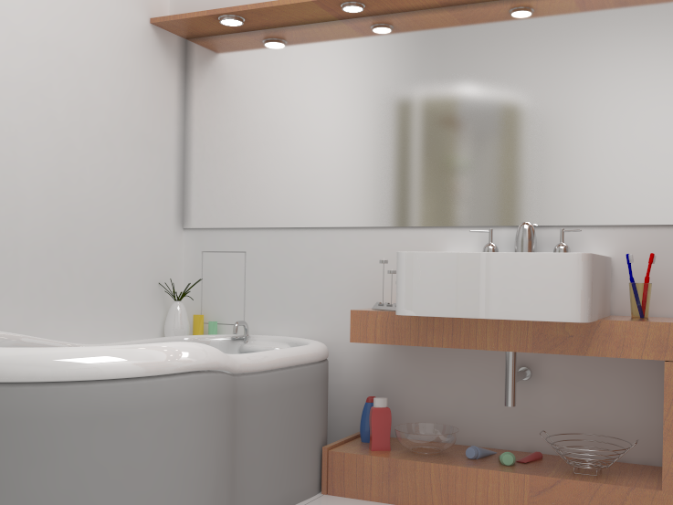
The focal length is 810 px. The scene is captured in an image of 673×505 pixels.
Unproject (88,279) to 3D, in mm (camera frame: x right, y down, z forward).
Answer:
(-991, 110, 3257)

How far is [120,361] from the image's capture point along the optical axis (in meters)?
1.98

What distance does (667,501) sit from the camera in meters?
2.54

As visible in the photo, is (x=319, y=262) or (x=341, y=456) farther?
(x=319, y=262)

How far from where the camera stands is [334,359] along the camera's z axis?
3.46 meters

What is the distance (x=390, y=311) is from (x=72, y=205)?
1306 mm

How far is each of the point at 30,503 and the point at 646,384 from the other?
6.93 feet

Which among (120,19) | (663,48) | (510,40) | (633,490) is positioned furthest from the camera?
(120,19)

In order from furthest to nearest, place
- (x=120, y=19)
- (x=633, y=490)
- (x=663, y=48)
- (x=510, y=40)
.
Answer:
(x=120, y=19) > (x=510, y=40) > (x=663, y=48) > (x=633, y=490)

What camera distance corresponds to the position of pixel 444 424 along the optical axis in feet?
10.6

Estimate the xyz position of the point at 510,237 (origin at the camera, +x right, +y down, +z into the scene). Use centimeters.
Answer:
(68, -6, 315)

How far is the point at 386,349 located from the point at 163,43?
1.70m

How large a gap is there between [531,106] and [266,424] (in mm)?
1561

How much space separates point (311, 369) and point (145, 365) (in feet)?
3.57

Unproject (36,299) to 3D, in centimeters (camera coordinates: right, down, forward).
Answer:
(-111, 18, 301)

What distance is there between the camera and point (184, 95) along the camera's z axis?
382 cm

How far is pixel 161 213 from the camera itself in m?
3.67

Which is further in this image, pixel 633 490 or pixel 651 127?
pixel 651 127

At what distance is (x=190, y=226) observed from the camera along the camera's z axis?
380 cm

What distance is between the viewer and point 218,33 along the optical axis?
373 centimetres

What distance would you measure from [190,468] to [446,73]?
191 cm

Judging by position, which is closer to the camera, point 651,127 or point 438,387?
point 651,127

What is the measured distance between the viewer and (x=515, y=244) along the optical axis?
3.03 m
